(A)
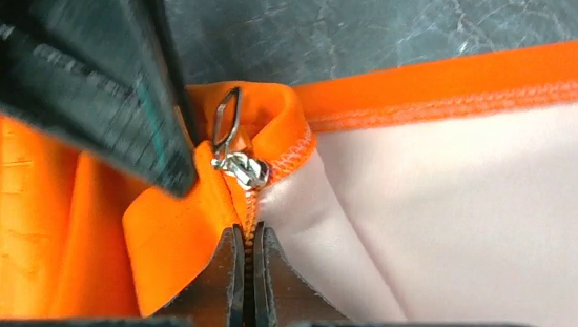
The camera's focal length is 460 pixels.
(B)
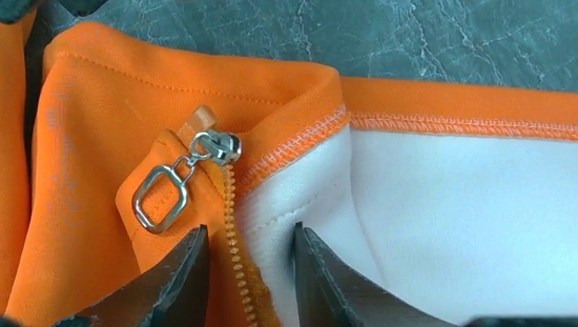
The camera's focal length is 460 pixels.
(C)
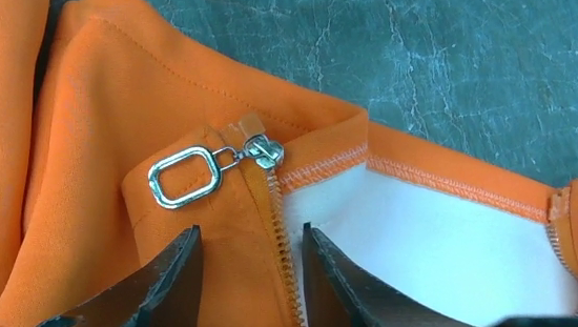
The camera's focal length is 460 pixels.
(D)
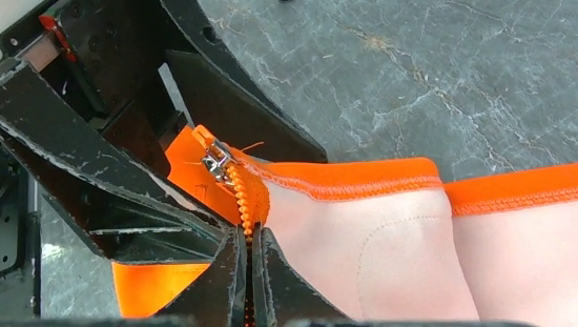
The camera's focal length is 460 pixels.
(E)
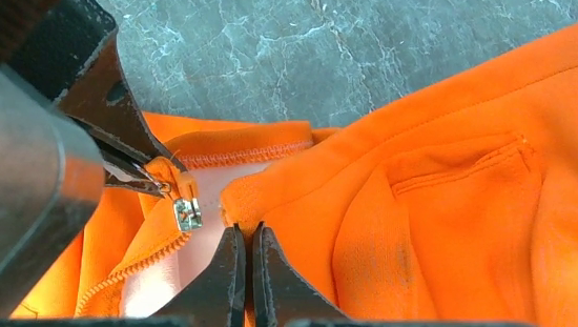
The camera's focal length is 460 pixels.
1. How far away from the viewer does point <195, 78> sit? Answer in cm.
27.7 cm
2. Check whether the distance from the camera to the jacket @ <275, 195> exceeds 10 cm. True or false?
true
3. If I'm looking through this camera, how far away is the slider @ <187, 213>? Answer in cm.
18.0 cm
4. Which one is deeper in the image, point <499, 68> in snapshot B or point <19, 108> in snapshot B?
point <499, 68> in snapshot B
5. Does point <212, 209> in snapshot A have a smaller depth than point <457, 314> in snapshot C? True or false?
true
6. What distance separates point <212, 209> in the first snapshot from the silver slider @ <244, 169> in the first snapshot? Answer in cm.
1.9 cm
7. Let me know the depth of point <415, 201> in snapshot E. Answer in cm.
21.3 cm
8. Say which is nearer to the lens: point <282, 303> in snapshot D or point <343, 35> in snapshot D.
point <282, 303> in snapshot D
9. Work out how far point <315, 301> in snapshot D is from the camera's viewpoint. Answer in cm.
8.7 cm
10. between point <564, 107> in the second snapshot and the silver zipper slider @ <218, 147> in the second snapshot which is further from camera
point <564, 107> in the second snapshot
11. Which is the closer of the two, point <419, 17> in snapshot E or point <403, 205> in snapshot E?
point <403, 205> in snapshot E
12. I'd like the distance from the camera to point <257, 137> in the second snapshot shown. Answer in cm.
14.9 cm
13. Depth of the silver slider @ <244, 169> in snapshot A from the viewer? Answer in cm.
14.6 cm
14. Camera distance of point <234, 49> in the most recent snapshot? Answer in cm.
28.0 cm
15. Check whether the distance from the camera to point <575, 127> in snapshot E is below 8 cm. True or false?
false
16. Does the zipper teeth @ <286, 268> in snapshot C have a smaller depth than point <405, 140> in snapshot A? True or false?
true
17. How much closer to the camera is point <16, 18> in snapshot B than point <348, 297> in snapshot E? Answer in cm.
10.6 cm
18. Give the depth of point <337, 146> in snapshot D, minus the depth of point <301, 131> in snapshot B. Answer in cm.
17.9 cm
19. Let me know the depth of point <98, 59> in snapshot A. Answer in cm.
14.5 cm
